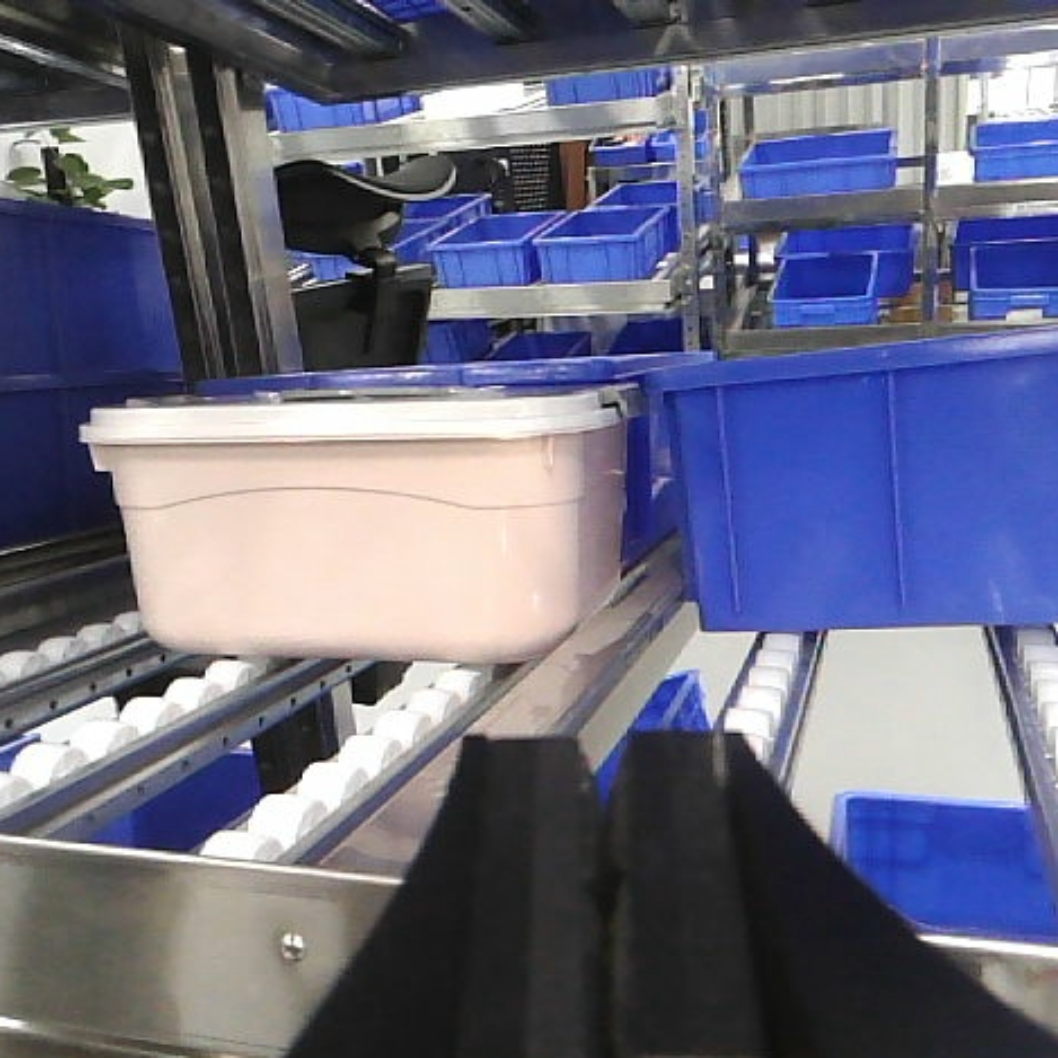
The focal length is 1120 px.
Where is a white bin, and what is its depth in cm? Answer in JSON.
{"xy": [368, 531], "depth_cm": 63.2}
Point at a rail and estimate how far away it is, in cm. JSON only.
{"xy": [143, 926], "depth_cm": 38.2}
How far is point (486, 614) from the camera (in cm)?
62.5
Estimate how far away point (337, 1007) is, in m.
0.081
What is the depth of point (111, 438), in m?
0.642
